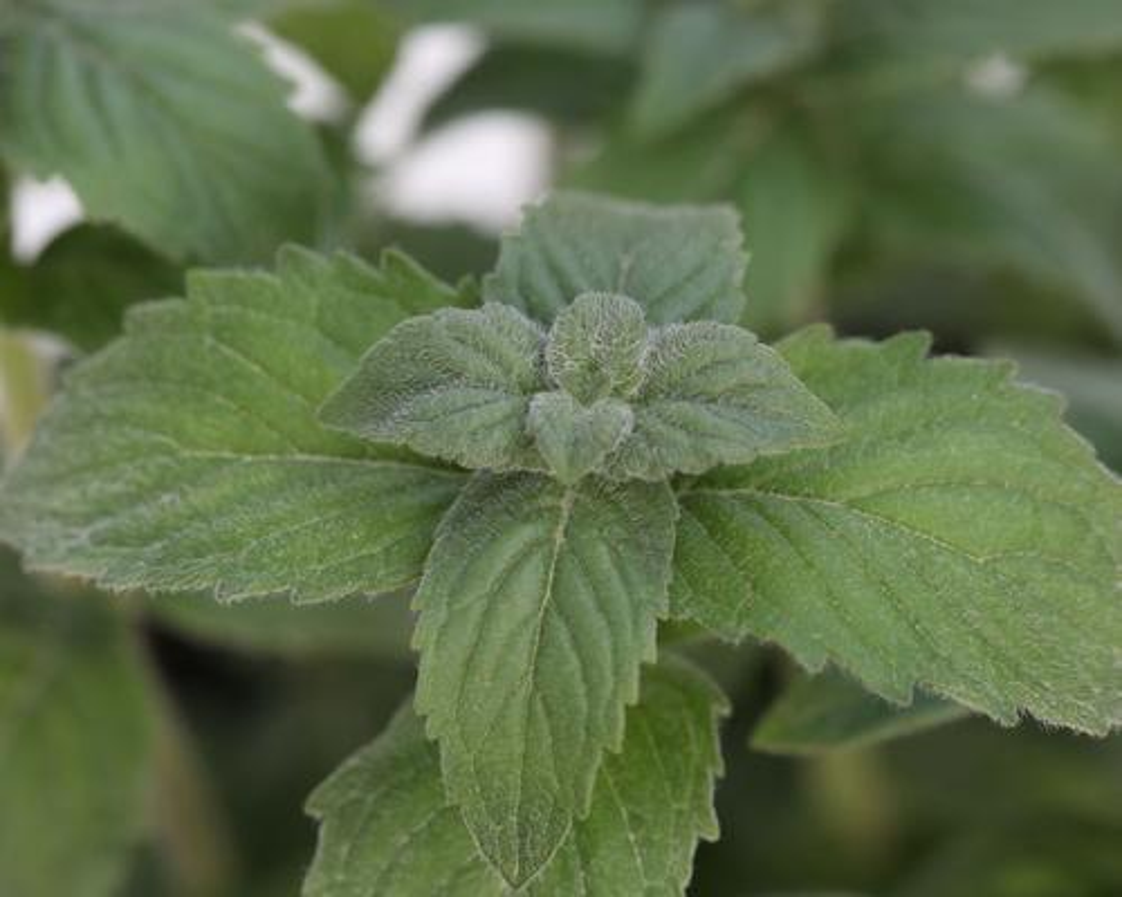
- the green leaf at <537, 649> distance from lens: 219 mm.
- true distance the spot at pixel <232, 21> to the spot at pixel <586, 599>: 87 mm.
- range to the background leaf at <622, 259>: 245 mm.
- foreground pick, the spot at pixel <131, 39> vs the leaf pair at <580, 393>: The leaf pair at <580, 393>.
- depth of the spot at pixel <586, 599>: 219 mm.
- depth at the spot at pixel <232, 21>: 279 mm.
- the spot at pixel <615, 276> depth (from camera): 244 mm.
